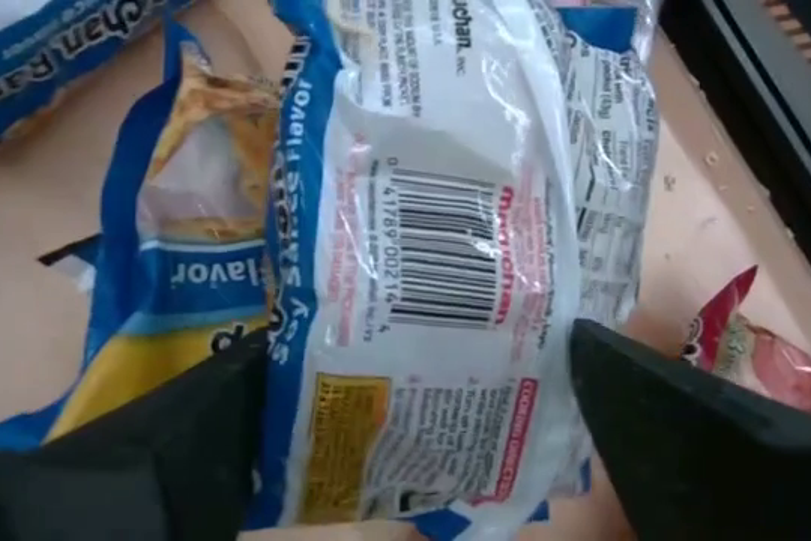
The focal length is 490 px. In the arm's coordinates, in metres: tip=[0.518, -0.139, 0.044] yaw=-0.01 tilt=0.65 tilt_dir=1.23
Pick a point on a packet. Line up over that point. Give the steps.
Packet: pixel (738, 350)
Spot straight below the gripper: (423, 355)
Error right in the image ≈ 0.128 m
Error up in the image ≈ 0.007 m
Image right, in the arm's axes = (cos(yaw), sin(yaw)) = (cos(-0.01), sin(-0.01)) = (1.000, -0.010)
Image up, in the arm's axes = (-sin(yaw), cos(yaw)) = (0.010, 1.000)
Move = error right × image right + error up × image up = 0.128 × (1.000, -0.010) + 0.007 × (0.010, 1.000) = (0.128, 0.006) m
Goal = tip + move = (0.518, -0.139) + (0.128, 0.006) = (0.646, -0.133) m
Length of the move = √(0.128² + 0.006²) = 0.128 m
Lined up before the move (within 0.02 m)? 0.128 ≥ 0.02, so no
